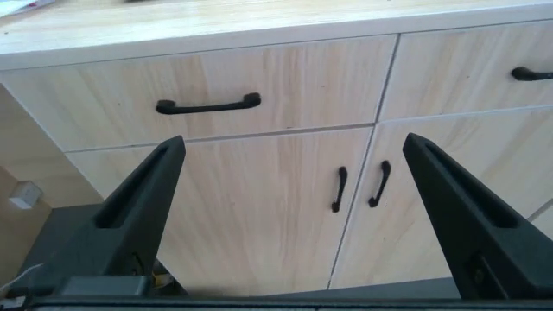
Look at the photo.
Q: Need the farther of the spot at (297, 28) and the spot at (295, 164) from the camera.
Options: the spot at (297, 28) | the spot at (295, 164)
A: the spot at (295, 164)
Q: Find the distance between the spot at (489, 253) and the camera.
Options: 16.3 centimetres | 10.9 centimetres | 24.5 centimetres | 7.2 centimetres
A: 7.2 centimetres
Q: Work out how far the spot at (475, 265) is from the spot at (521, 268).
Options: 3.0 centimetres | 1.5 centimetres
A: 1.5 centimetres
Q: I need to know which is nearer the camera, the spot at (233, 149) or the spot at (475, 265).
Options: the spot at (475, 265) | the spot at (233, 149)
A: the spot at (475, 265)
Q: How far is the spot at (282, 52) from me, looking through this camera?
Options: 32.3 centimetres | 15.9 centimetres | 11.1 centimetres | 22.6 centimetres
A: 32.3 centimetres
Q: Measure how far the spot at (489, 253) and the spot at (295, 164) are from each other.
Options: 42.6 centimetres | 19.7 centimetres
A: 42.6 centimetres
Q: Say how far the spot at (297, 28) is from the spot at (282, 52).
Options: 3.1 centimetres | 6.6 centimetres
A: 3.1 centimetres
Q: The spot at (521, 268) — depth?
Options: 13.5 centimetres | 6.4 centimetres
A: 6.4 centimetres
